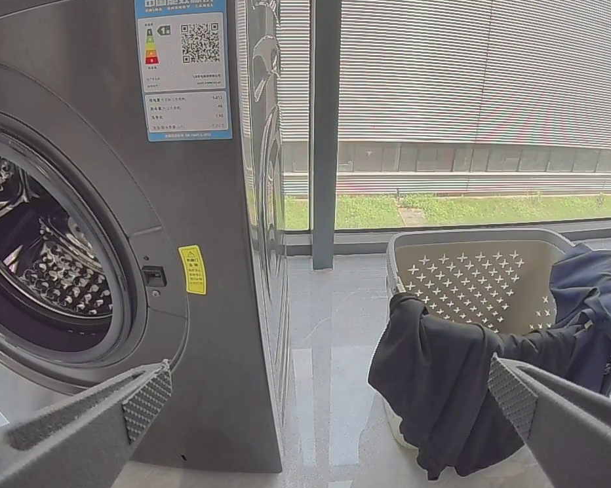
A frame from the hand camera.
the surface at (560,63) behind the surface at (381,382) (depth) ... 442 mm.
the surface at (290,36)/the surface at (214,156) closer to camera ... The surface at (214,156).
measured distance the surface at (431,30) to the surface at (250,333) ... 983 mm.
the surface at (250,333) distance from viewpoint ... 354 mm.
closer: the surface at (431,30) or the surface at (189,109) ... The surface at (189,109).
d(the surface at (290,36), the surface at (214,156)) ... 731 mm.
